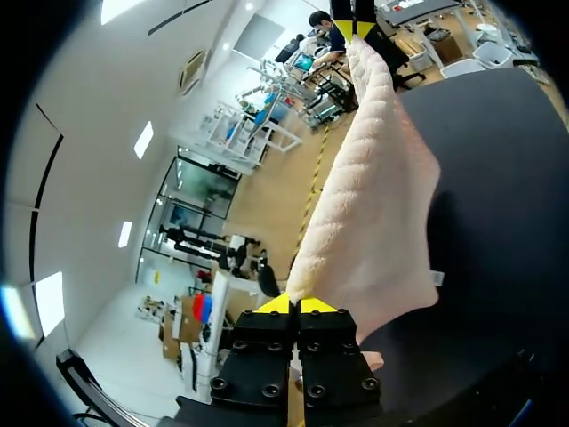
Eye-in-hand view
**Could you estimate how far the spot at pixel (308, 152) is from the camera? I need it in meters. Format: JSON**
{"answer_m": 2.5}

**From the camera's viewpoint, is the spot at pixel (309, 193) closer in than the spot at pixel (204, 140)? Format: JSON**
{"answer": true}

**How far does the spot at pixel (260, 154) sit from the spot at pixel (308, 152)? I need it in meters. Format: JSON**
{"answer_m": 1.8}

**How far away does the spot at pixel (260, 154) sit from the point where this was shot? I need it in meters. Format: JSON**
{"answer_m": 3.9}

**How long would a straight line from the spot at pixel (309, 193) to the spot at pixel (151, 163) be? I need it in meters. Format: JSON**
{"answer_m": 3.2}

